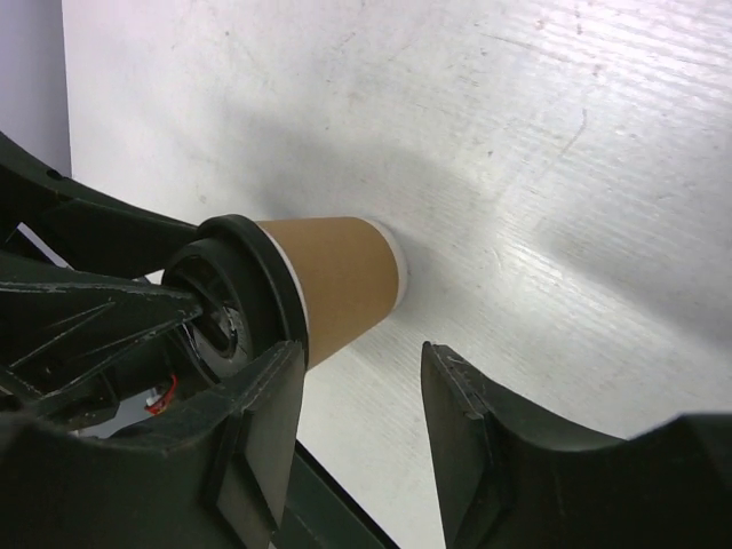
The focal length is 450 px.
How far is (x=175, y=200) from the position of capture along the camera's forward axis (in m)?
0.41

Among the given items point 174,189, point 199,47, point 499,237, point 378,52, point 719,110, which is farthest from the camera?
point 174,189

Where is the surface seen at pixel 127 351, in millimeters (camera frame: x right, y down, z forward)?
(-108, 36, 204)

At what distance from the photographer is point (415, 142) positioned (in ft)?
0.76

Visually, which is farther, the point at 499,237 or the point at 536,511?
the point at 499,237

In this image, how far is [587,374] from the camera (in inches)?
7.97

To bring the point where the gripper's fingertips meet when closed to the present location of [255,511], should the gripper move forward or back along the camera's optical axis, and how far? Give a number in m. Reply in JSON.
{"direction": "back", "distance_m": 0.062}

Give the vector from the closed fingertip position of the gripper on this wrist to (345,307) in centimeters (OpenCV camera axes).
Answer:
(-0.5, -0.3, 6.0)

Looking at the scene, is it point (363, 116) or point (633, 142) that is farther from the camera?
point (363, 116)

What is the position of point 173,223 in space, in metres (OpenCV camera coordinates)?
(-0.099, -0.026, 0.233)

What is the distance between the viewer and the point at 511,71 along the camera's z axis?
0.636 ft

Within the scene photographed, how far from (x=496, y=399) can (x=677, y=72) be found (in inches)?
5.69

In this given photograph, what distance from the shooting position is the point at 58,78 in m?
0.55

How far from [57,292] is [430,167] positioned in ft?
0.58

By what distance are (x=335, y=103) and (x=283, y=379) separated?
0.20 meters

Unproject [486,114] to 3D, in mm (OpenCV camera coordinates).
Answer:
(56, -72, 206)

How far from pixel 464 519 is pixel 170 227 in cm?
20.1

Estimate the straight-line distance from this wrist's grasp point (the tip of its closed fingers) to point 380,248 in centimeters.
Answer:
9.6

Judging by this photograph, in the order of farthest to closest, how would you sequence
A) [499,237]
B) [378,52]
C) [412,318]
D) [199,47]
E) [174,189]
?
[174,189], [199,47], [412,318], [378,52], [499,237]

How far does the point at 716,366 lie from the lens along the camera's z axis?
170 mm

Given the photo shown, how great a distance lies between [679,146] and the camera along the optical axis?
0.531ft

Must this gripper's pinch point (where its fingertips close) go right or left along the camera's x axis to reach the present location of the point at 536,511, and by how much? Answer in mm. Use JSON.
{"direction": "right", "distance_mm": 24}

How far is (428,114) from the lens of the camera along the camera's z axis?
0.23 metres

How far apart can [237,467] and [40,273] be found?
15.2 cm

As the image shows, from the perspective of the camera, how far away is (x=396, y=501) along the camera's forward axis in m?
0.31

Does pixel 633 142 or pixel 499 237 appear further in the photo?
pixel 499 237

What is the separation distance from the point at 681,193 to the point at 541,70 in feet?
0.24
